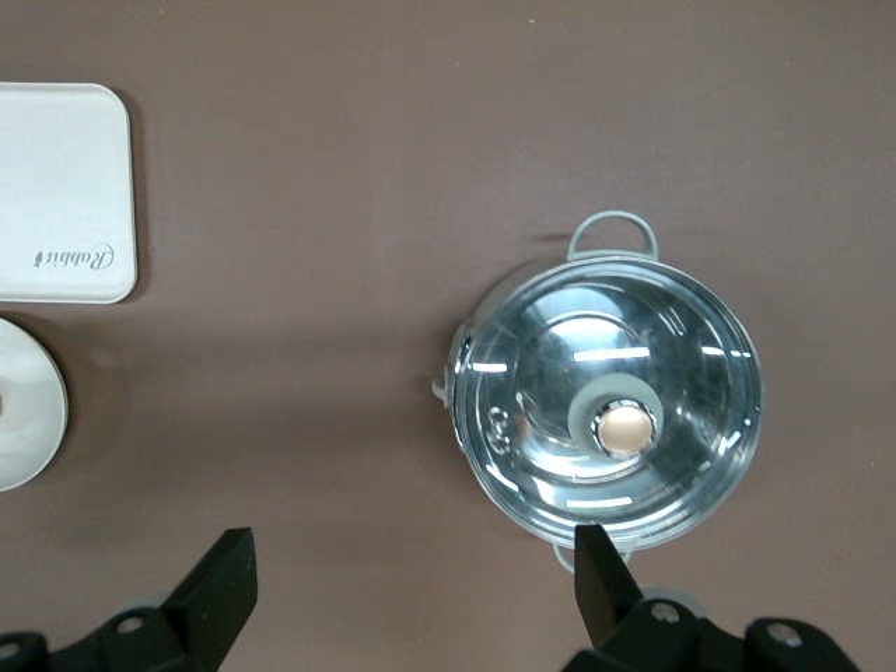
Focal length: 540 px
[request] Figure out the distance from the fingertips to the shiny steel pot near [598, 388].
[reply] Looks like 26.6 centimetres.
